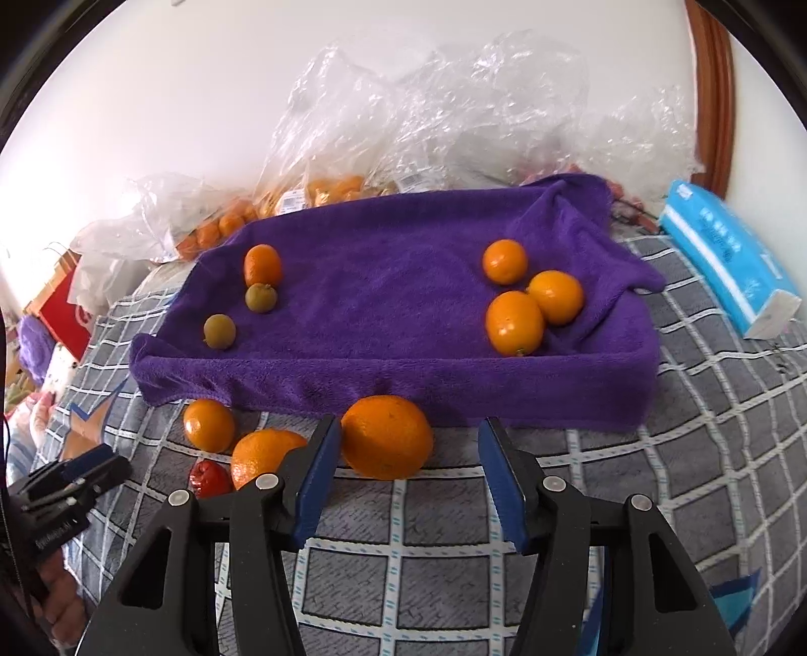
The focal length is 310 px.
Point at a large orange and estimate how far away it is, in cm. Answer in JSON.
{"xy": [388, 440], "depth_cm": 11.5}
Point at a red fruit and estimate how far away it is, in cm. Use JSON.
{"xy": [208, 479], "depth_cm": 12.4}
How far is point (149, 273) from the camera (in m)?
0.403
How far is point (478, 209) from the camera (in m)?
0.262
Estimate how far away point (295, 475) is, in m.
0.078
